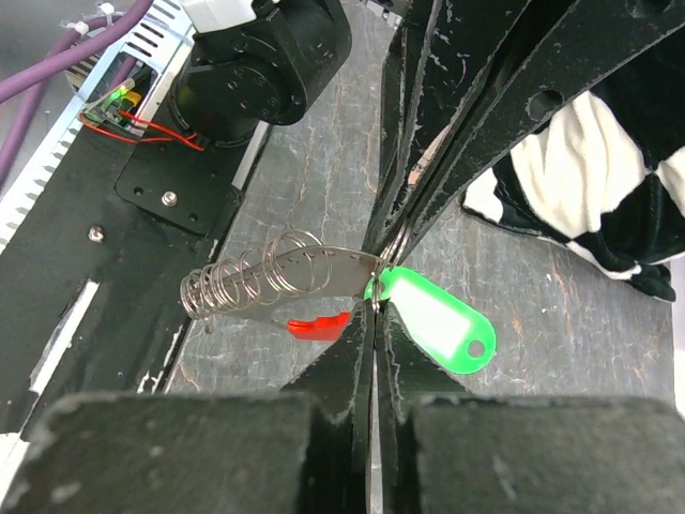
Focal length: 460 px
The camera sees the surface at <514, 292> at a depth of 52 centimetres.
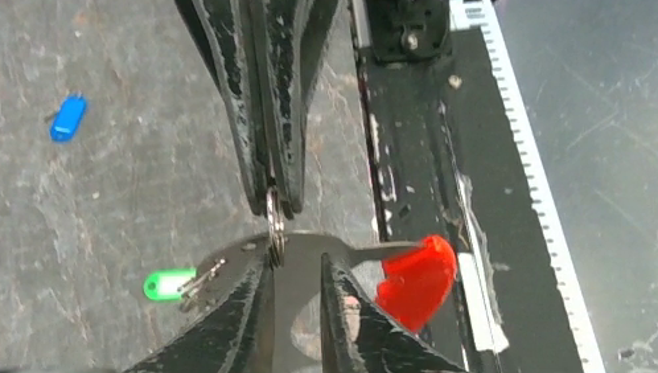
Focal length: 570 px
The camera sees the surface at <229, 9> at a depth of 12 centimetres.
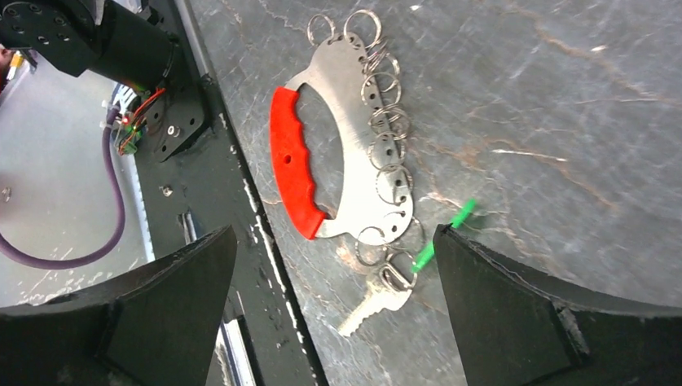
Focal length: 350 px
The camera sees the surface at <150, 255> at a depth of 31 centimetres.
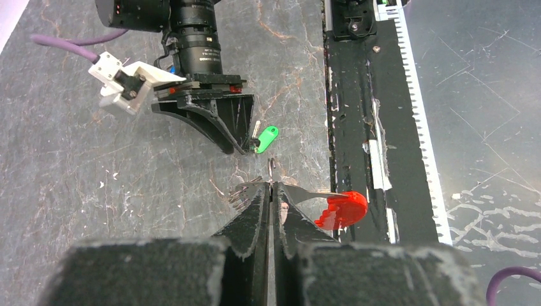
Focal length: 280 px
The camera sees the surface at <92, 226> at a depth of 40 centimetres.
